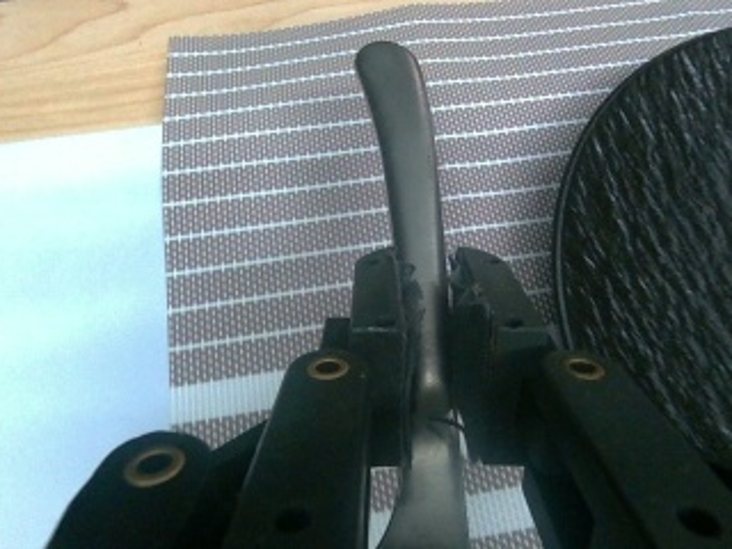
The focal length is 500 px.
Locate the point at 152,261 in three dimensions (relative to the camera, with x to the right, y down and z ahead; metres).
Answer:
(-0.072, -0.004, 0.169)

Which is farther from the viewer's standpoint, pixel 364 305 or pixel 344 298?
pixel 344 298

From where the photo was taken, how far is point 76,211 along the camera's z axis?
176 millimetres

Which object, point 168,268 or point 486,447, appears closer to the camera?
point 486,447

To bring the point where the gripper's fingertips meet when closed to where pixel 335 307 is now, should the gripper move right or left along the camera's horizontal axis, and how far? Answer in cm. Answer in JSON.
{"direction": "left", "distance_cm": 2.3}

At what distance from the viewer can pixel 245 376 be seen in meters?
0.15

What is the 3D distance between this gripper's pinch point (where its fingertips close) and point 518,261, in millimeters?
68

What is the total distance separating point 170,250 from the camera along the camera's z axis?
17.0 centimetres

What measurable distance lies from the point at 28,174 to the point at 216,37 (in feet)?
0.31

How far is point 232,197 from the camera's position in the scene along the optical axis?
0.18 m

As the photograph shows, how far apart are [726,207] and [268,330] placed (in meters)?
0.16

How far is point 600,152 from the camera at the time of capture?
15.7 cm

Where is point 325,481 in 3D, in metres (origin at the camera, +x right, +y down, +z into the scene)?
(-0.004, 0.022, 0.052)

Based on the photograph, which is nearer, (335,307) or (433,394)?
(433,394)

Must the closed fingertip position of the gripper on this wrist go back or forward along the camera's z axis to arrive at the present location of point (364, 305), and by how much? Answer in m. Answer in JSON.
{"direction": "back", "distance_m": 0.027}

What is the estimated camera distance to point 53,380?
155mm

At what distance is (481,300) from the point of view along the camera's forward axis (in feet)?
0.28

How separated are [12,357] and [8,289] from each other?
0.078 feet

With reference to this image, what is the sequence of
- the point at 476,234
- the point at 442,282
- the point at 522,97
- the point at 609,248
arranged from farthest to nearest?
the point at 522,97 > the point at 476,234 > the point at 609,248 > the point at 442,282

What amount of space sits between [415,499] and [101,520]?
0.161ft

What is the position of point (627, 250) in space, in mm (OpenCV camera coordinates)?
(82, -7, 152)

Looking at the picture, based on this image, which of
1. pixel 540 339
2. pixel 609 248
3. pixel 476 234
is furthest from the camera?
pixel 476 234

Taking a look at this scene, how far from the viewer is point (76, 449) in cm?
14.8

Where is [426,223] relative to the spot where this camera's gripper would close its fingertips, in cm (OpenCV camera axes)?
(0.1, -2.0, 0.2)

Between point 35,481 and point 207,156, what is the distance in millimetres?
116

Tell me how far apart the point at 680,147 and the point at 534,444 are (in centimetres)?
14.1

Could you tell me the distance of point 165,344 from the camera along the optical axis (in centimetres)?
15.9
